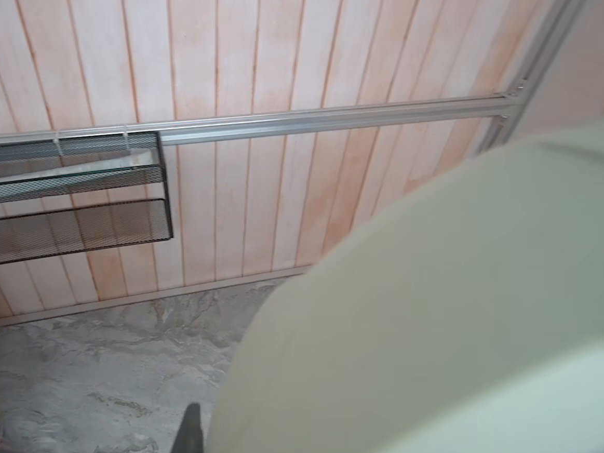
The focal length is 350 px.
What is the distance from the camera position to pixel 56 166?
0.48 m

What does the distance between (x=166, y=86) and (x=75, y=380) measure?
1.733 feet

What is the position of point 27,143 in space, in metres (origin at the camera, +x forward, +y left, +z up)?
(0.448, 0.415, 0.118)

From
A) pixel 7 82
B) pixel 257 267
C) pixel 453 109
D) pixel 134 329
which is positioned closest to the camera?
pixel 7 82

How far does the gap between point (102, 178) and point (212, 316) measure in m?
0.40

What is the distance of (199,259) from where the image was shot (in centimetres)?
78.7

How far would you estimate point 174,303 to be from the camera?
2.451ft

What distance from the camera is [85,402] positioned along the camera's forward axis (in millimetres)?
558

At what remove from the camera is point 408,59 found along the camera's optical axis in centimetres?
71.6

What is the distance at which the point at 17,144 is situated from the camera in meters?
0.44

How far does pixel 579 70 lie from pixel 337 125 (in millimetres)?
442

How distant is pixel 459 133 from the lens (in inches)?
35.06

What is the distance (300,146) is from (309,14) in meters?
0.23

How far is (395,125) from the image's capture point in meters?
0.80

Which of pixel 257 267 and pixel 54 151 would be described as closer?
pixel 54 151

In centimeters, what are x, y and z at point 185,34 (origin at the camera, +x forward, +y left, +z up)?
(51.4, 18.3, 28.1)

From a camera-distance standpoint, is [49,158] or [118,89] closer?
[49,158]

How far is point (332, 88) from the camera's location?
684 millimetres

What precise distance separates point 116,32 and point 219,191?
332 mm

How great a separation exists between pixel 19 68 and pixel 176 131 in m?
0.24

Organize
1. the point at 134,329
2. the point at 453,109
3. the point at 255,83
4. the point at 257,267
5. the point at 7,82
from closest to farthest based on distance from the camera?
the point at 7,82 < the point at 255,83 < the point at 134,329 < the point at 453,109 < the point at 257,267

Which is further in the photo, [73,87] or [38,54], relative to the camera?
[73,87]

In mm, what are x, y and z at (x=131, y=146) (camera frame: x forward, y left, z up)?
(509, 271, 120)
